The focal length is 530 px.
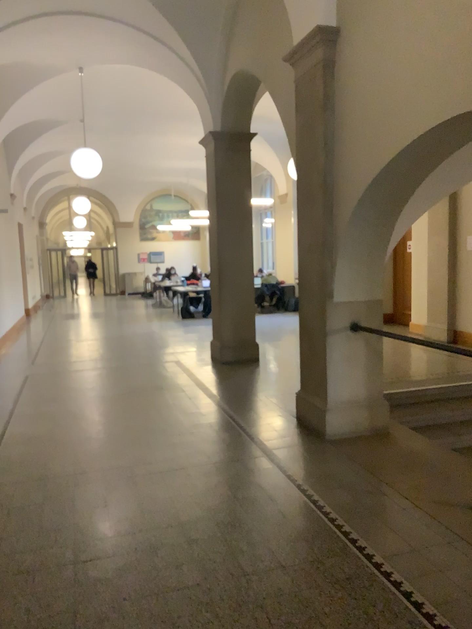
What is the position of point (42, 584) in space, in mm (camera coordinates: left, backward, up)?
(924, -2523, -1327)

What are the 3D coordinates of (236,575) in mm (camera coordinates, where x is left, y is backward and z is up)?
(-5, -2547, -1292)

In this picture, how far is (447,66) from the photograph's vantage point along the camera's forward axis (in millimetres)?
2934

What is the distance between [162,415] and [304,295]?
1.77 meters

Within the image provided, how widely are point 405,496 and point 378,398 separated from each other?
1.35 m

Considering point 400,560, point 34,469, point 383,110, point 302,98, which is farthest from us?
point 302,98

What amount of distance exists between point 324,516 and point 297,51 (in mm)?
3535

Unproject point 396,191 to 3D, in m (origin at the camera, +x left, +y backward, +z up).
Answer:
(-1.20, -3.94, 0.87)

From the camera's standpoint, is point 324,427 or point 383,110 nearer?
point 383,110

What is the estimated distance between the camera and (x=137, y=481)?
3.61 meters

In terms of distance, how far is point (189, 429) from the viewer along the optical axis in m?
4.62

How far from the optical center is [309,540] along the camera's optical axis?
283cm

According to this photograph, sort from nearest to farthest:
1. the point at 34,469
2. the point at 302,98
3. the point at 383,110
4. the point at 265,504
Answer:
1. the point at 265,504
2. the point at 383,110
3. the point at 34,469
4. the point at 302,98

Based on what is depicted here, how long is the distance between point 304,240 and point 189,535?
2545 mm

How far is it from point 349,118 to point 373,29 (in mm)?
609

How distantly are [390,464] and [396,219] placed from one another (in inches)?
74.7

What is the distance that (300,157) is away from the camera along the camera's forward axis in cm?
446

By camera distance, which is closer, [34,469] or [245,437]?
[34,469]

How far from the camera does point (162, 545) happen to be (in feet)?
9.25

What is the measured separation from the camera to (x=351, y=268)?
4312 mm

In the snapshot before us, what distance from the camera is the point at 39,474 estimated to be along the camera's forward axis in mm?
3762

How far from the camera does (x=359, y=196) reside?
3.92m

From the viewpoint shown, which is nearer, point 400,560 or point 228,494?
point 400,560
